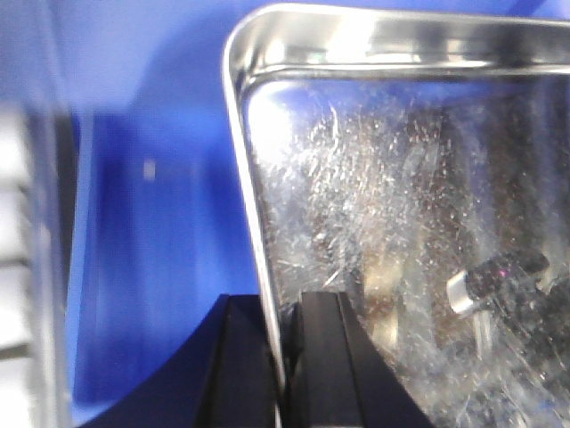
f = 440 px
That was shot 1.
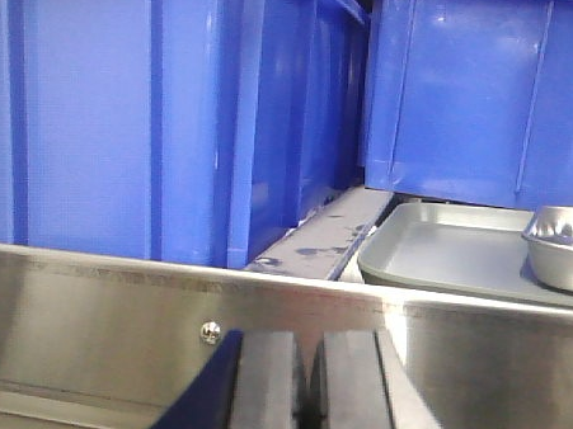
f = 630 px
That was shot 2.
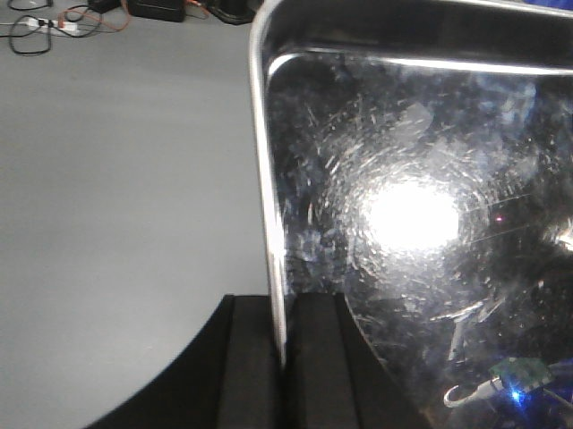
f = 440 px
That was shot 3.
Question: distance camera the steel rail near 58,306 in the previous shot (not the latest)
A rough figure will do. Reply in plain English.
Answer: The depth is 28 centimeters.

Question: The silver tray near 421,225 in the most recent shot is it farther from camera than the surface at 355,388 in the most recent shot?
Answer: yes

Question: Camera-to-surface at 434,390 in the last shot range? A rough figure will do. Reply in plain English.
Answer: The camera is 17 centimeters from the surface at 434,390 in the last shot.

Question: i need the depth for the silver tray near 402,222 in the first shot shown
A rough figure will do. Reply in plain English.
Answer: The depth is 16 centimeters.

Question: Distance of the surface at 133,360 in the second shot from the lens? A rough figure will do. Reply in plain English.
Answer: Around 27 centimeters.

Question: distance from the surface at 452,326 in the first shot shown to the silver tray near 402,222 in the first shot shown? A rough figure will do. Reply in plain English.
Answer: Around 4 centimeters, point to point.

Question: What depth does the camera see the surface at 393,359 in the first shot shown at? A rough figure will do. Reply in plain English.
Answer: Maybe 15 centimeters.

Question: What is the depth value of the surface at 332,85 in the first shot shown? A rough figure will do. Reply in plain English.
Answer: 16 centimeters.

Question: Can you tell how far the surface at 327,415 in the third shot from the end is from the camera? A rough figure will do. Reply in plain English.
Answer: About 7 centimeters.

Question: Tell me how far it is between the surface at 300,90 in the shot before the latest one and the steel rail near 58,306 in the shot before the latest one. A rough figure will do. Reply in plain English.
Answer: Approximately 21 centimeters.

